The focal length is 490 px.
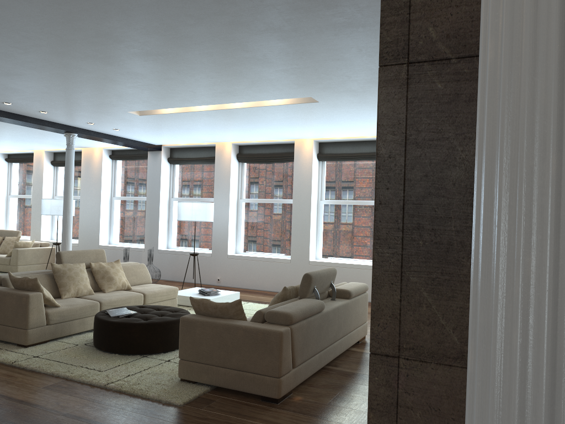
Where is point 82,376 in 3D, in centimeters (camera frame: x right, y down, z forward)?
(-177, 146, 434)

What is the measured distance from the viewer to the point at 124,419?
11.5 feet

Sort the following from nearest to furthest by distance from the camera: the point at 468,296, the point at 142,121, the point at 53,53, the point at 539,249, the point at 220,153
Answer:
the point at 539,249, the point at 468,296, the point at 53,53, the point at 142,121, the point at 220,153

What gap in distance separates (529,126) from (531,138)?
0.01 m

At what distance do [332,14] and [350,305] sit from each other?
315 cm

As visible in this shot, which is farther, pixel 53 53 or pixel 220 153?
pixel 220 153

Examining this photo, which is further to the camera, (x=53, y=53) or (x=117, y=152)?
(x=117, y=152)

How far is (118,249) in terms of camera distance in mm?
11509

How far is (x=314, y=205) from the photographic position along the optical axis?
377 inches

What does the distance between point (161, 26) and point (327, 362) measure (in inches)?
135

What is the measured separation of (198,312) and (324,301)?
5.10 ft

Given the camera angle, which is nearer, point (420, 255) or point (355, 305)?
point (420, 255)

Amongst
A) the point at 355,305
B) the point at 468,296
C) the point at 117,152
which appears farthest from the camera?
the point at 117,152

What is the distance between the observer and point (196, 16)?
3.73 metres

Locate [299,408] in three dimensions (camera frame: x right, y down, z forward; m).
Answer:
(0.13, 1.53, 3.82)

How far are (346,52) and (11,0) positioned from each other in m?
2.70

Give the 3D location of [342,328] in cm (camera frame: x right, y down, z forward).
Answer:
(64, 124, 524)

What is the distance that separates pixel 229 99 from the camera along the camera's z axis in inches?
250

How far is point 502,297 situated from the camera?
415 millimetres

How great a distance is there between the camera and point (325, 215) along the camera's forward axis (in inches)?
380

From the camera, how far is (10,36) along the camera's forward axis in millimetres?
4312

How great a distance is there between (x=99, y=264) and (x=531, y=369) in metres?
6.99

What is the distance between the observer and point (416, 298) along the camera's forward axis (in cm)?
165
